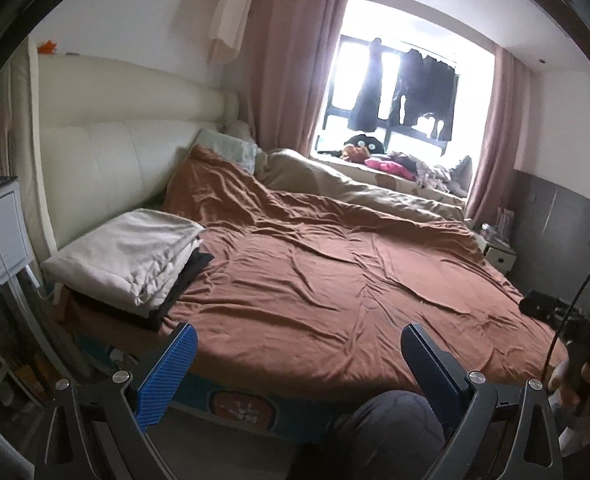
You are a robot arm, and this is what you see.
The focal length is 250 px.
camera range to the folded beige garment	16.2 in.
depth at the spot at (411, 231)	43.2 in.
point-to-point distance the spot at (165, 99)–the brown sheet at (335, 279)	44.0 in.
